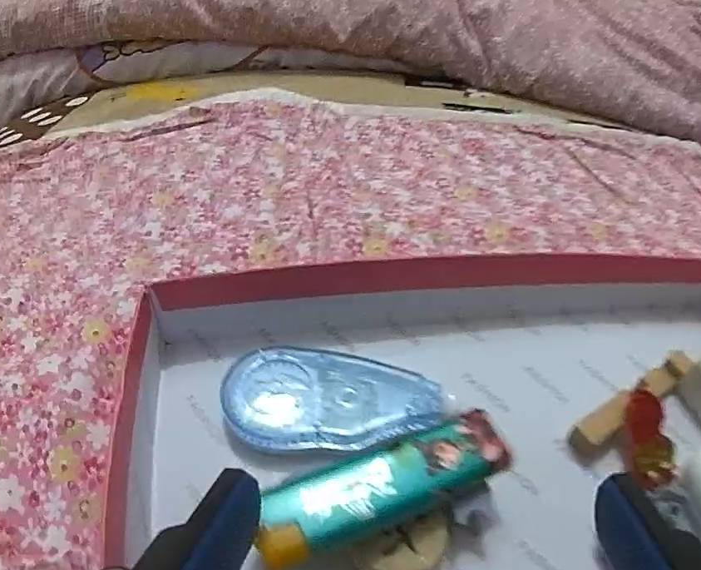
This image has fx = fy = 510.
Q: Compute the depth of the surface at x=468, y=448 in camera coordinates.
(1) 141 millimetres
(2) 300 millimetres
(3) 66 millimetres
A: (1) 141 millimetres
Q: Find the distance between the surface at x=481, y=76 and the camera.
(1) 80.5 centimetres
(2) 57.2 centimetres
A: (2) 57.2 centimetres
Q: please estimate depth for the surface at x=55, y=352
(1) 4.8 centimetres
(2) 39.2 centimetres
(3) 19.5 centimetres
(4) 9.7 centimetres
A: (3) 19.5 centimetres
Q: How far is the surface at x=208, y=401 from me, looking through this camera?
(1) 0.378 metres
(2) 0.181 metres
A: (2) 0.181 metres
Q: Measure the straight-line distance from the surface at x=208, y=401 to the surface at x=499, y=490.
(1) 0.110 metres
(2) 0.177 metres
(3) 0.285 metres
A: (1) 0.110 metres
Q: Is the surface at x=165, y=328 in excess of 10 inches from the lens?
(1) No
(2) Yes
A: (1) No
